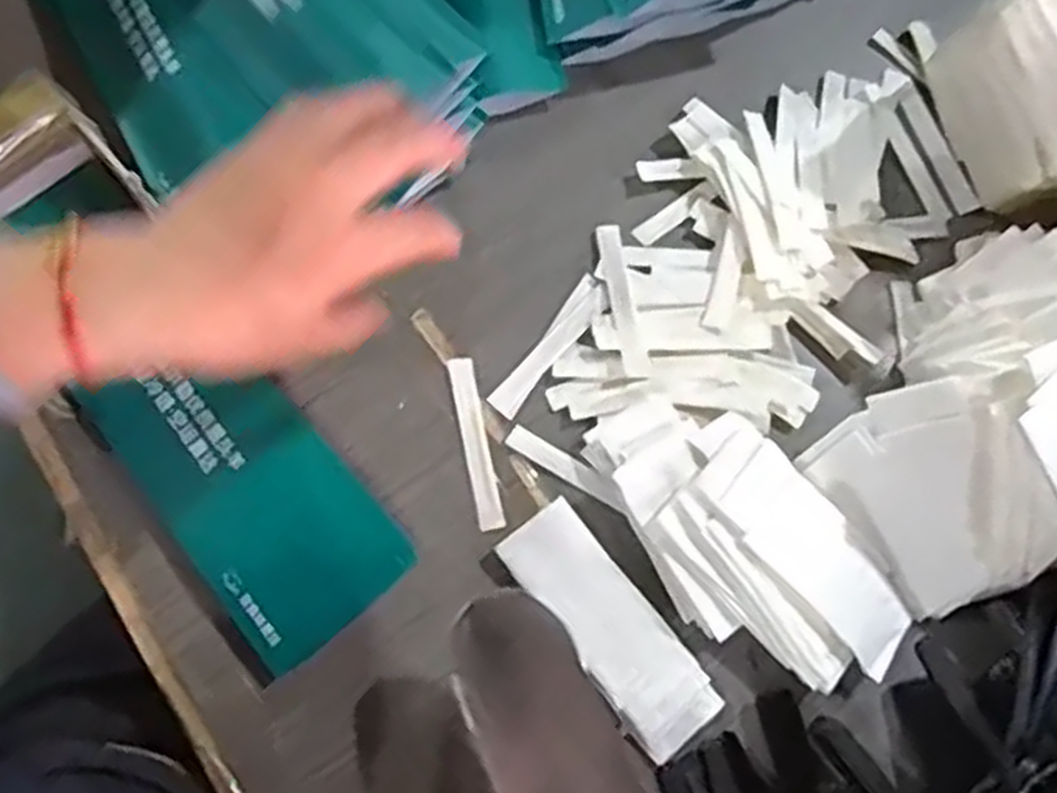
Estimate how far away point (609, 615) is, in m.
0.446
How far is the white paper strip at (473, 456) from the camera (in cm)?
48.1
